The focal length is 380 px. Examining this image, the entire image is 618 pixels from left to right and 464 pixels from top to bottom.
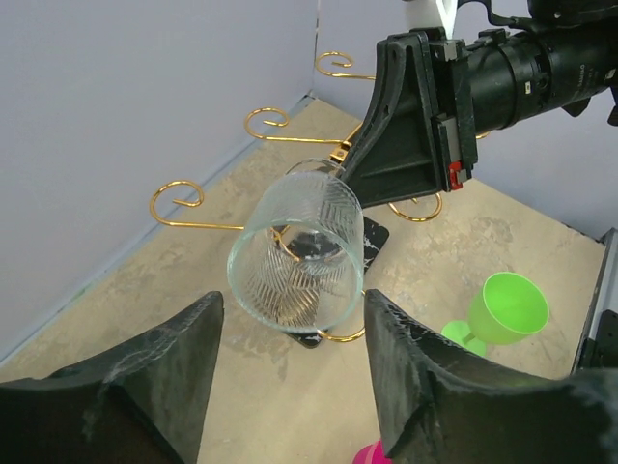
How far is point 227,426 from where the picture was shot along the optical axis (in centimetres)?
51.5

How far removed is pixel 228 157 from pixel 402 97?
1.961 feet

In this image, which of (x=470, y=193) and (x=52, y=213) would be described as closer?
(x=52, y=213)

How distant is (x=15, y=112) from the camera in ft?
1.35

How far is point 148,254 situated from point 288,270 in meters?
0.52

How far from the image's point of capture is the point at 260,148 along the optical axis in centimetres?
81.4

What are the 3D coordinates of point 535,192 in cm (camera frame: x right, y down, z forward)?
(47.1, -9.0, 79.1)

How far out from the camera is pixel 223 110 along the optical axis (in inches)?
27.82

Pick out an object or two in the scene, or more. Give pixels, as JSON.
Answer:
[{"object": "wine glass", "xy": [298, 251]}]

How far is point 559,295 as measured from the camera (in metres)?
0.67

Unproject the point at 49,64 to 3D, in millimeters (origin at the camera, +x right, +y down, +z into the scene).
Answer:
(-297, -192, 417)

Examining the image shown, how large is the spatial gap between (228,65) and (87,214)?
0.34 meters

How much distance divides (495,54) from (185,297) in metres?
0.54

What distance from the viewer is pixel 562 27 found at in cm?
22.7

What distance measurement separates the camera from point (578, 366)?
59.6 cm

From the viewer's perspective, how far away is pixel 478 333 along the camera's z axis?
0.51 meters

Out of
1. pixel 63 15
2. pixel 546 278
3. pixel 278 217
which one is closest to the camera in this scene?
pixel 278 217

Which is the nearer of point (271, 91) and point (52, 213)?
point (52, 213)
